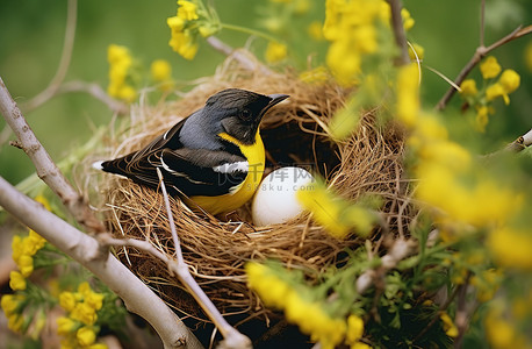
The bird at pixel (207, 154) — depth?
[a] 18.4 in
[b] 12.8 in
a
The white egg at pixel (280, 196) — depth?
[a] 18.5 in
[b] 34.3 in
a
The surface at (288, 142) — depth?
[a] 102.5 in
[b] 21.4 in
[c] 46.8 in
b
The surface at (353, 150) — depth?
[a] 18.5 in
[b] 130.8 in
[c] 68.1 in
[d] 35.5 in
a
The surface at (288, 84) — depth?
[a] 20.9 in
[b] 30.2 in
a
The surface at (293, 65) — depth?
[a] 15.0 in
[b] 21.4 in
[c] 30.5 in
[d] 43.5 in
b
